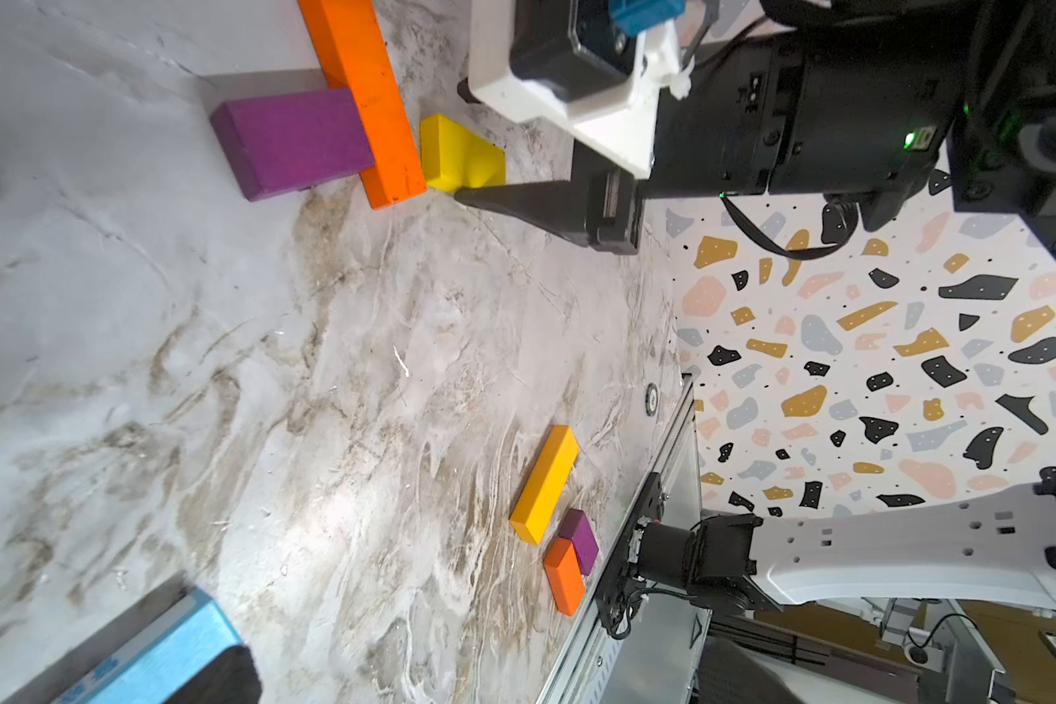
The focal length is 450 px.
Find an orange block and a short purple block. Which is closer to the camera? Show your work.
Orange block: at (559, 563), depth ~ 36.9 cm
Short purple block: at (294, 139), depth ~ 17.3 cm
Depths: 17.3 < 36.9
Answer: short purple block
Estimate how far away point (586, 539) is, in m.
0.407
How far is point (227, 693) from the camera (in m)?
0.084
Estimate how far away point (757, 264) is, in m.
0.597
